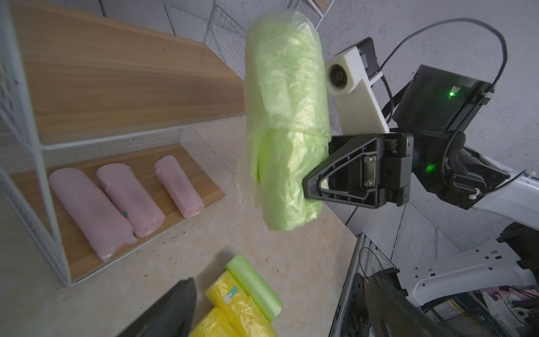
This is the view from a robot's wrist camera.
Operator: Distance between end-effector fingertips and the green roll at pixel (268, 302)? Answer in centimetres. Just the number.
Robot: 29
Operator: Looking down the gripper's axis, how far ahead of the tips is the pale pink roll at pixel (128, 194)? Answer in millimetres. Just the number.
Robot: 206
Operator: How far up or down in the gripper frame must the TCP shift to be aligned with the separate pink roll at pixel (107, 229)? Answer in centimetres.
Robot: down by 9
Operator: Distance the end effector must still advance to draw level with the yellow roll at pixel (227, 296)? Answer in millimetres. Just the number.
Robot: 132
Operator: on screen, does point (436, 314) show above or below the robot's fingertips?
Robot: below
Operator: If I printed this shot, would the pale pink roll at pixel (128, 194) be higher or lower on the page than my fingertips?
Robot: higher
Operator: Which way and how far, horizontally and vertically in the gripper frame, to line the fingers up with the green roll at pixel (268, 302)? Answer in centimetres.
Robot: left by 1, down by 25
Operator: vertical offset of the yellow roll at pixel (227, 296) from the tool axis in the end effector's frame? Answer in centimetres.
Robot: down by 21
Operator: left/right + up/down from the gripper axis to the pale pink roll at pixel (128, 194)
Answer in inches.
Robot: left by 10, down by 3
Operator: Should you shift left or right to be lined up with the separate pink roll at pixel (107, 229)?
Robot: left
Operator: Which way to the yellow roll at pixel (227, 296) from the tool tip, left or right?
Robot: left
